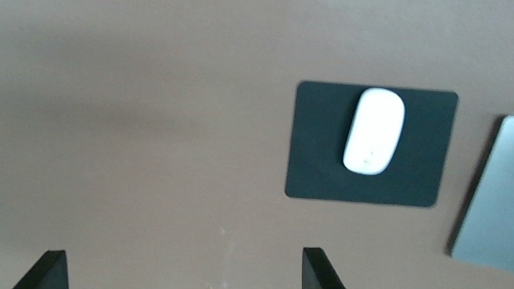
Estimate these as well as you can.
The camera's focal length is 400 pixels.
Measured left/right from the fingertips, the mouse seen at (373,130) sits 214 millimeters right.
The camera depth at the mouse seen at (373,130) is 501 millimeters.
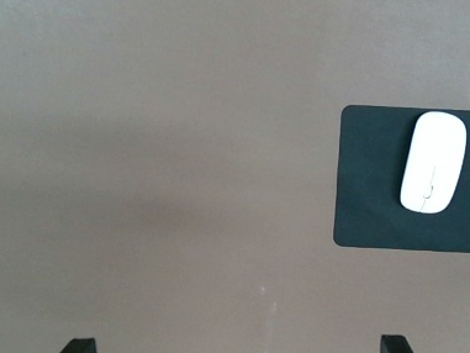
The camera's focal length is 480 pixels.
Measured left/right from the fingertips, the mouse seen at (434,163) sits 187 millimeters right.
The camera depth at the mouse seen at (434,163) is 518 millimeters.
